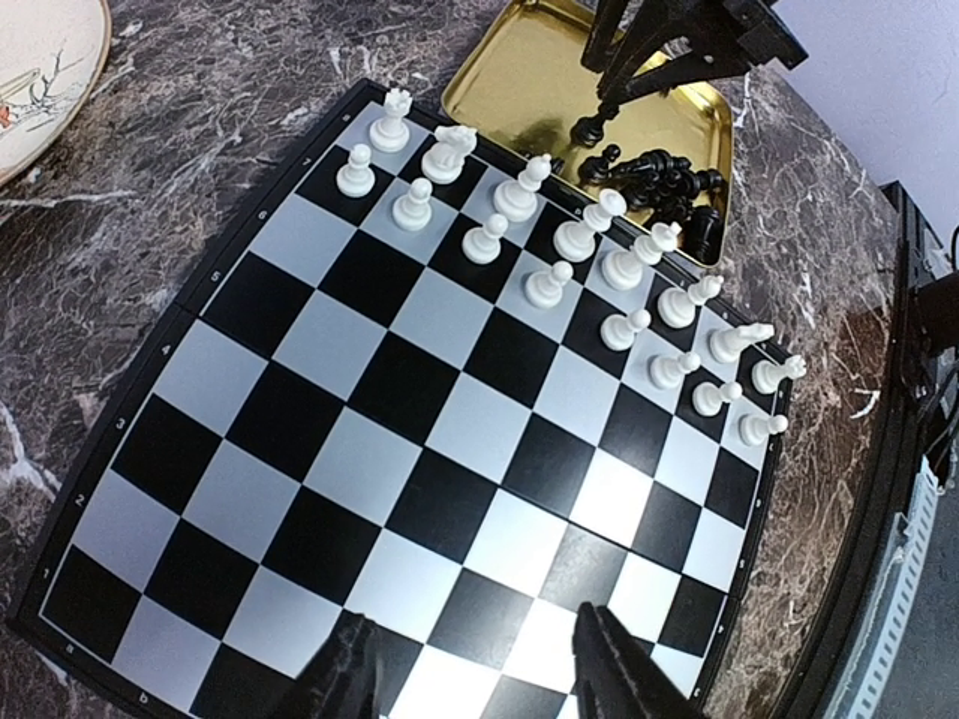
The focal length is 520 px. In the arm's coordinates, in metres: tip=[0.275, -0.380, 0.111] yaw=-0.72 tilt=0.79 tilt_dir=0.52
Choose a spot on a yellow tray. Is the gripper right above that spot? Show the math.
Yellow tray: at (520, 89)
Where the gripper would land: (405, 587)
Gap right in the image ≈ 0.061 m
Gap up in the image ≈ 0.255 m
Image right, in the arm's axes = (cos(yaw), sin(yaw)) = (cos(-0.72), sin(-0.72)) = (0.752, -0.659)
Image up, in the arm's axes = (-sin(yaw), cos(yaw)) = (0.659, 0.752)
Move = gap right · image right + gap up · image up = 0.061 · (0.752, -0.659) + 0.255 · (0.659, 0.752) = (0.214, 0.152) m
Target = tip + move = (0.275, -0.380) + (0.214, 0.152) = (0.489, -0.228) m
Length of the move = √(0.214² + 0.152²) = 0.262 m
Lined up (within 0.02 m)? 0.262 ≥ 0.02, so no
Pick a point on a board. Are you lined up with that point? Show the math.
Board: at (351, 426)
Where the gripper would land: (405, 587)
Gap right in the image ≈ -0.020 m
Gap up in the image ≈ 0.057 m
Image right, in the arm's axes = (cos(yaw), sin(yaw)) = (cos(-0.72), sin(-0.72)) = (0.752, -0.659)
Image up, in the arm's axes = (-sin(yaw), cos(yaw)) = (0.659, 0.752)
Move = gap right · image right + gap up · image up = -0.020 · (0.752, -0.659) + 0.057 · (0.659, 0.752) = (0.023, 0.056) m
Target = tip + move = (0.275, -0.380) + (0.023, 0.056) = (0.298, -0.324) m
Length of the move = √(0.023² + 0.056²) = 0.061 m
Lined up (within 0.02 m)? 0.061 ≥ 0.02, so no
